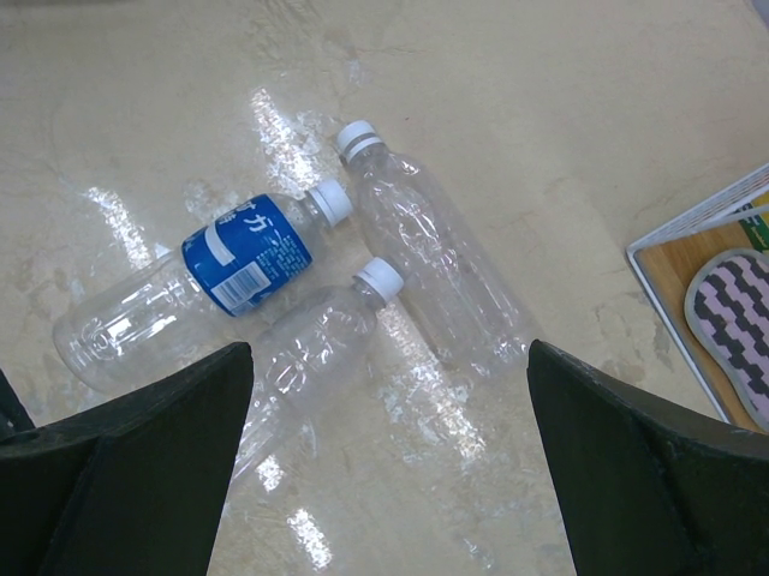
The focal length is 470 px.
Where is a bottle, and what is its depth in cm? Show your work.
Location: (156, 323)
Edges: (73, 372), (349, 202)
Span in the image = sqrt((349 - 73)^2 + (372 - 202)^2) = 324 px
Physical span ≈ 20.8 cm
Depth = focal length * physical span / span in the image = 470 * 20.8 / 324 = 30.2 cm
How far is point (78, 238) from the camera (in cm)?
35.4
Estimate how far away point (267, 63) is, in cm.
38.2
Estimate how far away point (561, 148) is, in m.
0.40
